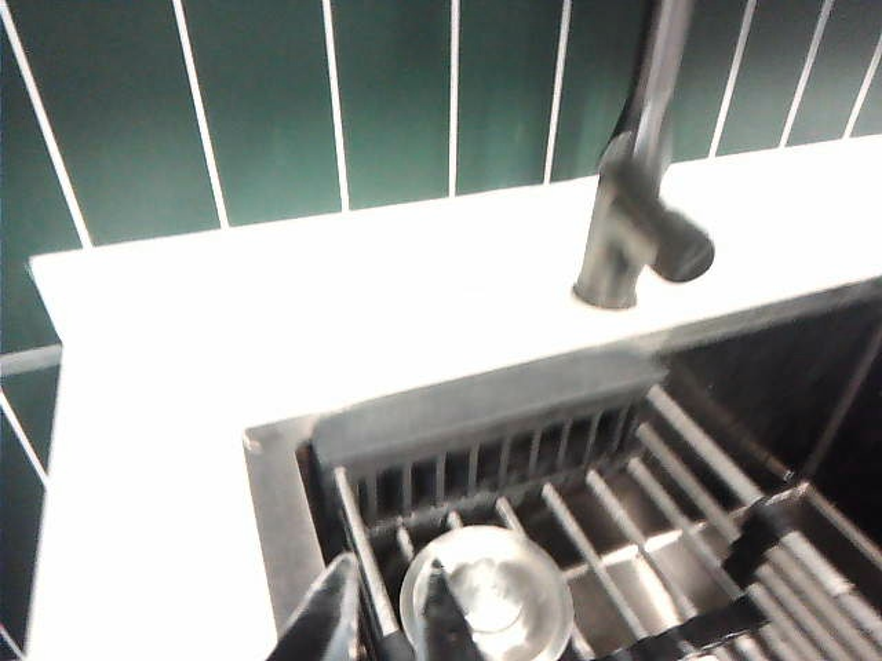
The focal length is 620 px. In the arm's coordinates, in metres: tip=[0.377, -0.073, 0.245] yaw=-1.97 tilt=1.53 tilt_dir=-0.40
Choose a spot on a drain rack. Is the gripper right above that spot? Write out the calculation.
Drain rack: pixel (819, 618)
Where the gripper would land: below the image
Gap right in the image ~ 0.171 m
Gap up in the image ~ 0.117 m
Image right, in the arm's axes = (cos(yaw), sin(yaw)) = (cos(-1.97), sin(-1.97)) = (-0.389, -0.921)
Image up, in the arm's axes = (-sin(yaw), cos(yaw)) = (0.921, -0.389)
Move = gap right * image right + gap up * image up = 0.171 * (-0.389, -0.921) + 0.117 * (0.921, -0.389) = (0.041, -0.203) m
Target = tip + move = (0.377, -0.073) + (0.041, -0.203) = (0.418, -0.276) m
Distance to move = sqrt(0.041**2 + (-0.203)**2) = 0.207 m
Lined up (within 0.02 m)? 0.207 >= 0.02, so no
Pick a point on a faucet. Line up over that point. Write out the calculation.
Faucet: pixel (636, 233)
Where the gripper would land: below the image
Gap right in the image ~ 0.112 m
Gap up in the image ~ 0.284 m
Image right, in the arm's axes = (cos(yaw), sin(yaw)) = (cos(-1.97), sin(-1.97)) = (-0.389, -0.921)
Image up, in the arm's axes = (-sin(yaw), cos(yaw)) = (0.921, -0.389)
Move = gap right * image right + gap up * image up = 0.112 * (-0.389, -0.921) + 0.284 * (0.921, -0.389) = (0.218, -0.214) m
Target = tip + move = (0.377, -0.073) + (0.218, -0.214) = (0.595, -0.287) m
Distance to move = sqrt(0.218**2 + (-0.214)**2) = 0.305 m
Lined up before the move (within 0.02 m)? 0.305 >= 0.02, so no
